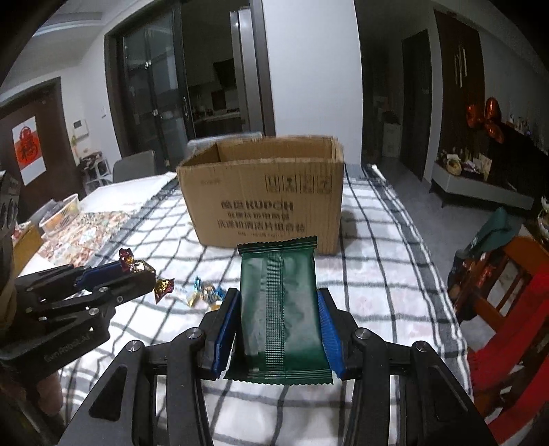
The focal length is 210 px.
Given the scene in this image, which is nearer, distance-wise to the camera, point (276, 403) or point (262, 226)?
point (276, 403)

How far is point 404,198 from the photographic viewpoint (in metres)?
1.89

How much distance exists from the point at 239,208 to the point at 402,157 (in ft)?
11.29

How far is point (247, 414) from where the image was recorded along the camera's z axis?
14.9 cm

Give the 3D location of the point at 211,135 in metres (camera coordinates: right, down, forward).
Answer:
(-1.154, -1.750, 3.243)

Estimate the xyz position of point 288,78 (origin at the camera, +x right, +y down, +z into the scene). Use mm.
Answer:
(68, -1009, 1076)

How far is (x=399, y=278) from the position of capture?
0.870ft

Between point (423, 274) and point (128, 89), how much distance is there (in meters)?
2.39

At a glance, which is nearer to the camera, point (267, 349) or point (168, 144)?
point (267, 349)

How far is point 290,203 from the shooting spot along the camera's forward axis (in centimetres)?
27.1

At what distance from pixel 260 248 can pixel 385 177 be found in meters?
2.70

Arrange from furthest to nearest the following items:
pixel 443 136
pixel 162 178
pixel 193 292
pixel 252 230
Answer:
pixel 443 136 > pixel 162 178 > pixel 252 230 > pixel 193 292

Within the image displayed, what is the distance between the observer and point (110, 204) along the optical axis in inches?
24.85

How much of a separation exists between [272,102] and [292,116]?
6.57 inches

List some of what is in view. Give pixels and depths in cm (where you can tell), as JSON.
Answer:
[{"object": "dark green snack packet", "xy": [281, 309], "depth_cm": 10.8}, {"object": "plastic basket", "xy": [60, 214]}]

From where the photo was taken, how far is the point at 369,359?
6.1cm

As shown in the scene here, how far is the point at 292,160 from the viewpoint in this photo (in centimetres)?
23.4

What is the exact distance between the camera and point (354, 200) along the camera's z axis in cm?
45.6
